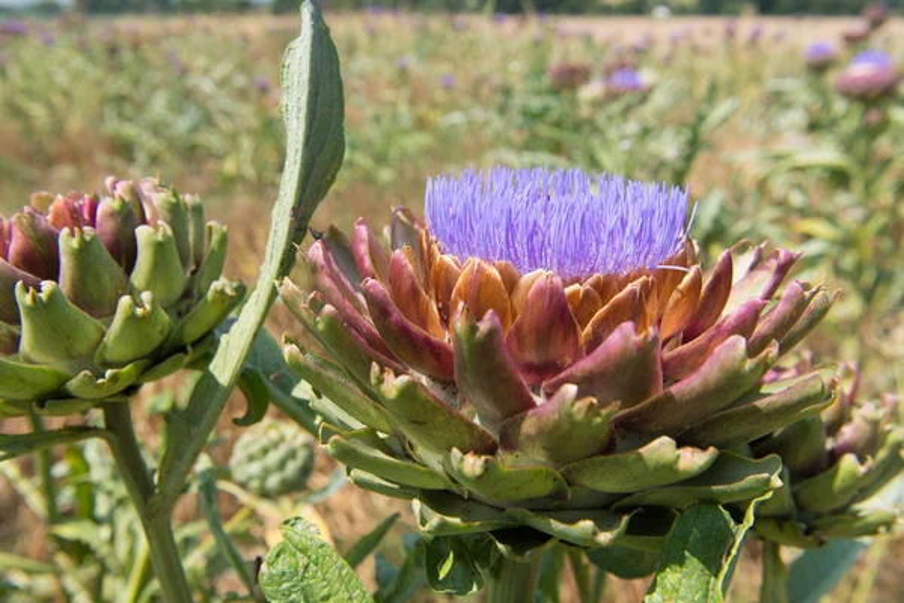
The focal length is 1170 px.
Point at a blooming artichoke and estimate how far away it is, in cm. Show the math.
Pixel: (550, 358)
Endpoints: (288, 344), (830, 380)
Apparent size = √((830 - 288)² + (380 - 344)²) = 543 px
Real size ≈ 13.5 cm
Distance = focal length × real size / apparent size = 1170 × 13.5 / 543 = 29.1 cm
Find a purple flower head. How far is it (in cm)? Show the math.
Pixel: (555, 220)
Endpoints: (425, 211), (684, 232)
Apparent size = √((684 - 425)² + (232 - 211)²) = 260 px
Real size ≈ 7.0 cm
Distance = focal length × real size / apparent size = 1170 × 7.0 / 260 = 31.5 cm
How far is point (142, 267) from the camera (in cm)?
33.4
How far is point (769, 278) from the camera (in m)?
0.31
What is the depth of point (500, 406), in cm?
28.7
